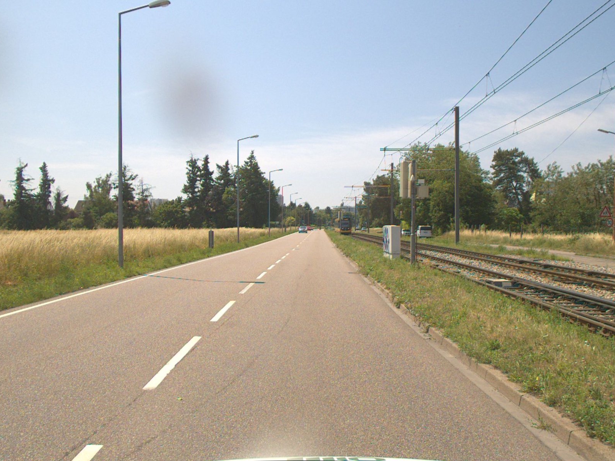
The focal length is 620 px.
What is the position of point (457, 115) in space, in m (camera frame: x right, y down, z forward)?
(12.14, -8.88, 50.37)

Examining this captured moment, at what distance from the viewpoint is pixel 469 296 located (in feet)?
37.0

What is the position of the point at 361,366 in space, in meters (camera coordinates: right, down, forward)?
(0.61, 1.48, 7.10)

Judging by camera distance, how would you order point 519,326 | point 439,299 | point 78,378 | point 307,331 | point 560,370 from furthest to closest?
point 439,299, point 307,331, point 519,326, point 78,378, point 560,370

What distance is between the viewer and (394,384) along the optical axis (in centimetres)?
623

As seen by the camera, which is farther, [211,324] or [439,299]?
[439,299]

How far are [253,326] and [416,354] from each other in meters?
2.96

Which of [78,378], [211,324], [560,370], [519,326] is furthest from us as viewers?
[211,324]

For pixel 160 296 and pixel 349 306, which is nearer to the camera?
pixel 349 306

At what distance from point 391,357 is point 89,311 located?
621 centimetres

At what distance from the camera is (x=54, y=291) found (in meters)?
14.0

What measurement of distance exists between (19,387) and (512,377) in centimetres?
477

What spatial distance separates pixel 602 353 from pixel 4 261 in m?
13.8

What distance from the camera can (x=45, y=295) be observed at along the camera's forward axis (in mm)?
13208

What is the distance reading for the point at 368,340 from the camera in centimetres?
873

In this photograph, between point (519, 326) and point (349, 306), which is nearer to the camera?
point (519, 326)

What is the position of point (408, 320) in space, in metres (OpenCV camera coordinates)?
(1.75, 1.50, 10.76)

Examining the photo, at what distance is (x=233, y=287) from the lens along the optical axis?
16279 mm

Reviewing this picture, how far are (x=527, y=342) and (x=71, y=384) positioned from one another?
500 cm

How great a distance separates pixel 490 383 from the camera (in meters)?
6.26

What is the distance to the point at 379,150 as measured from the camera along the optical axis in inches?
1982

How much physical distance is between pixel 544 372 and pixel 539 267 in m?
21.2

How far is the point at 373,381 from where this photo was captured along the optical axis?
20.7 feet
